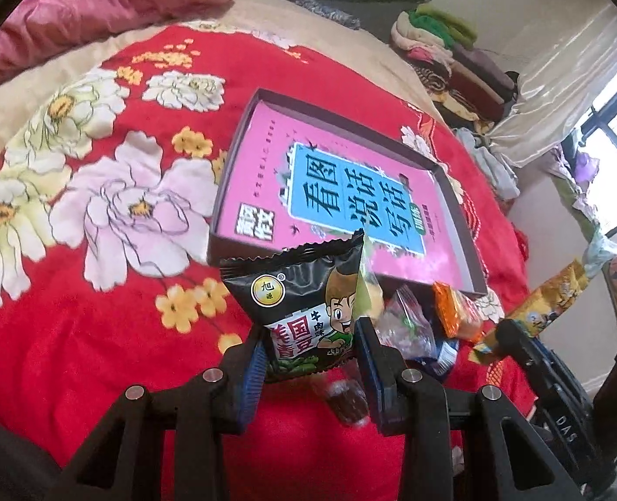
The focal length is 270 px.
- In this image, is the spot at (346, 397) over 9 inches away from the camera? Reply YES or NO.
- NO.
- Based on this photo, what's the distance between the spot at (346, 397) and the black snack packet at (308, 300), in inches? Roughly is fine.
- 5 inches.
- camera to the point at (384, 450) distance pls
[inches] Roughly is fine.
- 7 inches.
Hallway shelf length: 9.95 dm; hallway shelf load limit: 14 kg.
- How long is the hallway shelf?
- 9.95 dm
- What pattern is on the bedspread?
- It has large pale flowers and small yellow ones on a red background.
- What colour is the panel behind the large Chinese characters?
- Light blue
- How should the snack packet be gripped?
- Gently, so it doesn't burst or crush the contents
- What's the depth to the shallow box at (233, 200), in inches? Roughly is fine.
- 9 inches.
